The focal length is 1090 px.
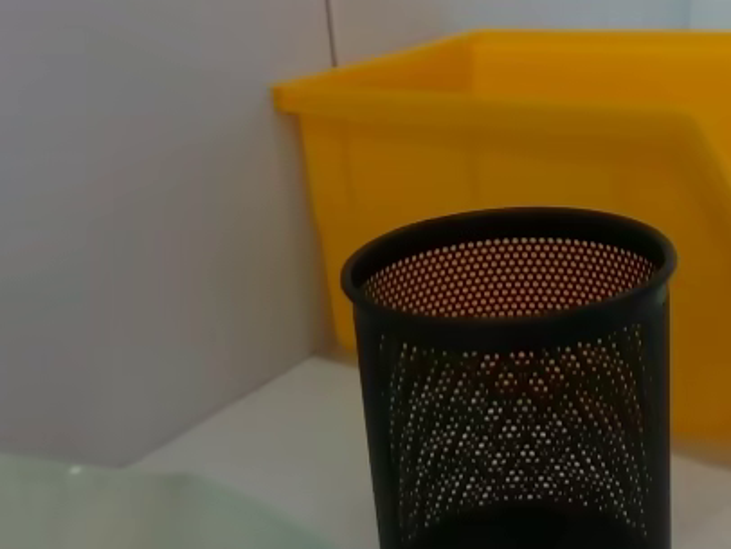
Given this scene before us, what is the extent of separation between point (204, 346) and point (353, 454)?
76 millimetres

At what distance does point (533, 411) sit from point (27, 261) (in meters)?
0.189

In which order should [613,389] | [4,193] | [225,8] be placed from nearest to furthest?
1. [613,389]
2. [4,193]
3. [225,8]

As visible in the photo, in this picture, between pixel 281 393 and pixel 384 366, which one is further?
pixel 281 393

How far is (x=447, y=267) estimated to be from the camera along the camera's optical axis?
305 mm

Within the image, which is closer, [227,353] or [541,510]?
[541,510]

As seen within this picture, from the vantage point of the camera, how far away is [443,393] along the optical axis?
24.9 cm

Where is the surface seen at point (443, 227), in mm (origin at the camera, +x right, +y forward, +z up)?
(22, 304, 13)

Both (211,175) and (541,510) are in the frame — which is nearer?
(541,510)

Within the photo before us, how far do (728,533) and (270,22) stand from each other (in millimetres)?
255

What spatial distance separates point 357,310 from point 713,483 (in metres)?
0.161

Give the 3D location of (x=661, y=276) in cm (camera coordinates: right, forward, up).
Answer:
(6.8, 24.8, 0.0)

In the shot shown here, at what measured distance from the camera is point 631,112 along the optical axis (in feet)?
1.108

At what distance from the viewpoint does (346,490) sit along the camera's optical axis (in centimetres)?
37.7

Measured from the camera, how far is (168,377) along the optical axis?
16.43 inches

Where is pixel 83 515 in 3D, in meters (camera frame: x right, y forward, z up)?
(-0.077, 0.303, -0.066)

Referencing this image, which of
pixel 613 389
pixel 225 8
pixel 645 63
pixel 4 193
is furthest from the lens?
pixel 645 63

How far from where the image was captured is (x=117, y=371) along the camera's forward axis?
397 millimetres

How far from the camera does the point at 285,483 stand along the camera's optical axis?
1.268ft

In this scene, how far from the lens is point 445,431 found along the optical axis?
0.835ft

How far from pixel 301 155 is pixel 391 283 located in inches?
6.93

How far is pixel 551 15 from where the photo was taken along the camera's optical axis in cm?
61.7

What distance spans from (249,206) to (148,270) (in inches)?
2.20
